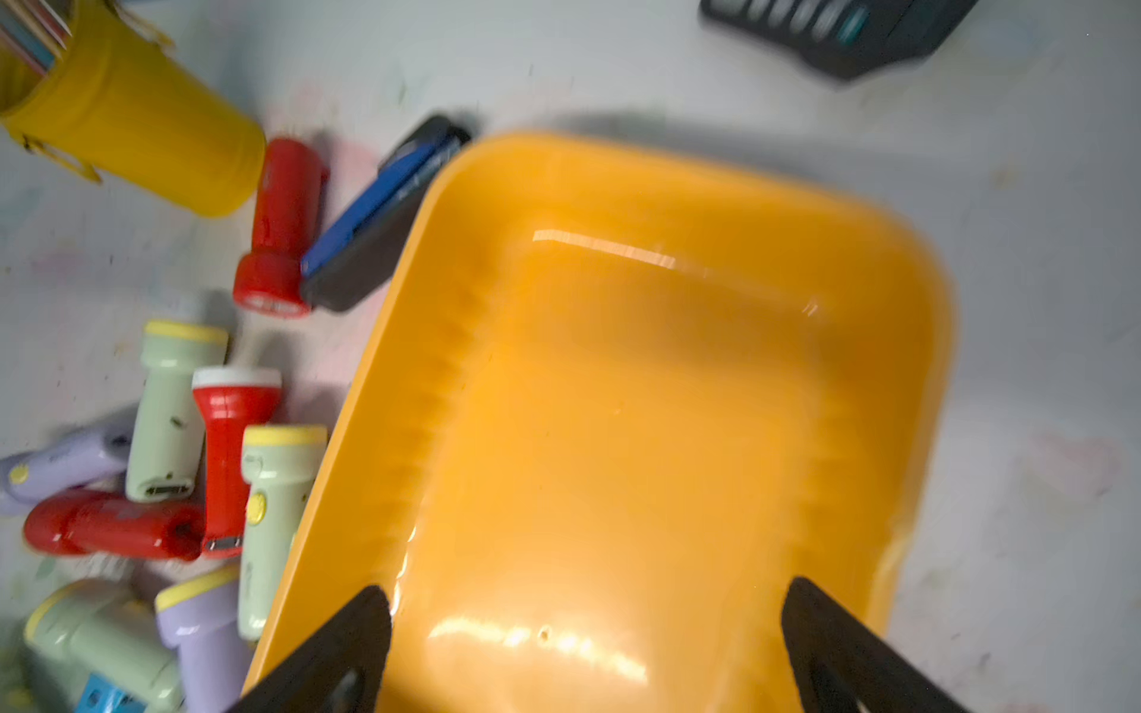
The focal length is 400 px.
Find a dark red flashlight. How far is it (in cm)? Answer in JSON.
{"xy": [295, 174], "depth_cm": 30.5}
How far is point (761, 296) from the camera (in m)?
0.240
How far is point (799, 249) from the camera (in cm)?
20.4
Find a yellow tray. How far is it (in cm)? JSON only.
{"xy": [636, 426], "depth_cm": 24.6}
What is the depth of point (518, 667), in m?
0.241
